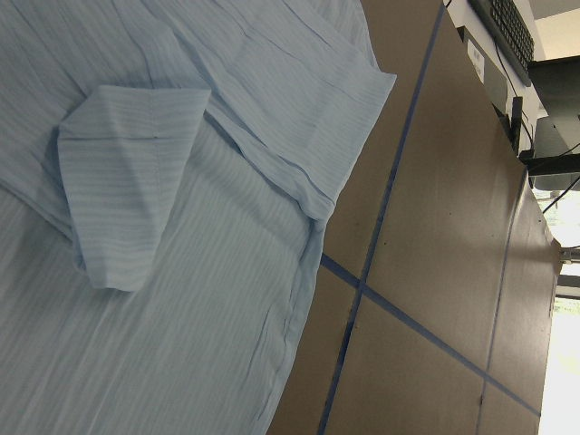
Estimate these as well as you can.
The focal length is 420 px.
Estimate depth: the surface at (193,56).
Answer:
About 26.9 centimeters
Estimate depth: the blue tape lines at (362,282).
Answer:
About 41.7 centimeters
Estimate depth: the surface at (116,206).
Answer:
About 23.1 centimeters
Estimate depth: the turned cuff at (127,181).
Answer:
About 23.7 centimeters
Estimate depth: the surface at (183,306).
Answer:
About 26.4 centimeters
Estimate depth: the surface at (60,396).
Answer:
About 21.2 centimeters
